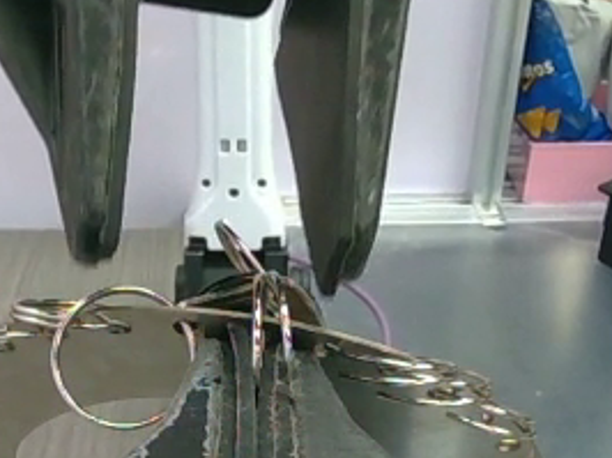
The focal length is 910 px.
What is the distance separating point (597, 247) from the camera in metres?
0.873

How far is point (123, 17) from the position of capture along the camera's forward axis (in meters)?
0.124

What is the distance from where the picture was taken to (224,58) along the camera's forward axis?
0.536m

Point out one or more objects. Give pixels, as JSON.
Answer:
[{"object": "keyring", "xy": [120, 355]}]

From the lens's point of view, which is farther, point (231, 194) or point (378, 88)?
point (231, 194)

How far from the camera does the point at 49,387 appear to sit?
160 millimetres

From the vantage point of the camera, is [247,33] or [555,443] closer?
[247,33]

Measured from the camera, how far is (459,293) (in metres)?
0.798

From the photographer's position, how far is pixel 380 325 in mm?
751

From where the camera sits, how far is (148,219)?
899 mm

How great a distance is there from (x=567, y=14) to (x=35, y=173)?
1.754ft

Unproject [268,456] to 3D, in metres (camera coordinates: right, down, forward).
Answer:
(-0.004, 0.024, 0.095)

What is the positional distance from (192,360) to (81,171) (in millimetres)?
42

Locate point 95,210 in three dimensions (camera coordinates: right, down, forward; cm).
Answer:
(-2.9, -0.2, 12.3)

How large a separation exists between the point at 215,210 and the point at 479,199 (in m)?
0.433

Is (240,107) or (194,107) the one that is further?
(194,107)

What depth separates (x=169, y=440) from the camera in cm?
9.9

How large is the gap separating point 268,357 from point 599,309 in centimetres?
69.9
